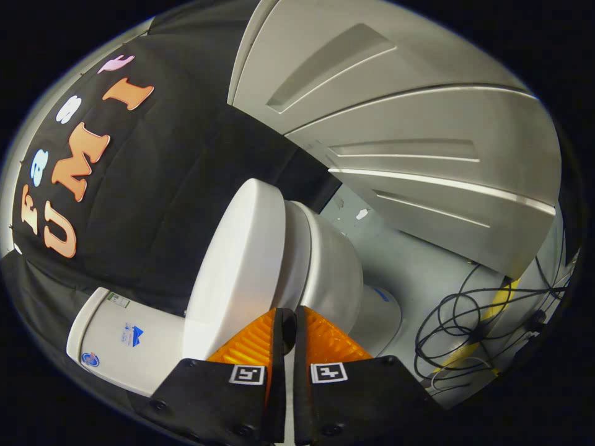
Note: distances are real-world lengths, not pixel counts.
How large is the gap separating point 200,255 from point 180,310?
1.856ft

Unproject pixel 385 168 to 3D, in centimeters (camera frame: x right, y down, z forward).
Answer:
(12.9, -9.2, 27.0)

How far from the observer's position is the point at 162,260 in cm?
95.1

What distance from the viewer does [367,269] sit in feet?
2.03

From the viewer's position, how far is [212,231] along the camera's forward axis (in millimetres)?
1030

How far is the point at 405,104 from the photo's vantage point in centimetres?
12.1

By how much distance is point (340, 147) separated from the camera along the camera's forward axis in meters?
0.29

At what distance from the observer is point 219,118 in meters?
0.80

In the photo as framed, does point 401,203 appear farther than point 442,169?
Yes

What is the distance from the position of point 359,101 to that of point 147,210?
3.436 feet

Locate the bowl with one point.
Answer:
(331, 273)

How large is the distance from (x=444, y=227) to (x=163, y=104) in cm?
115.2

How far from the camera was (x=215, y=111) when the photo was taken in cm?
77.1

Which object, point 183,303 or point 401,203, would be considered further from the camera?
point 183,303

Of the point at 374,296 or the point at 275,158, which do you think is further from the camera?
the point at 275,158

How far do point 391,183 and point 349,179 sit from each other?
4.83 inches

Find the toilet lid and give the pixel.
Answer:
(238, 267)

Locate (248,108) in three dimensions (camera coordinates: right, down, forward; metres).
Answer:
(-0.086, -0.238, 0.304)

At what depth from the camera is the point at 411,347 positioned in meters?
0.38
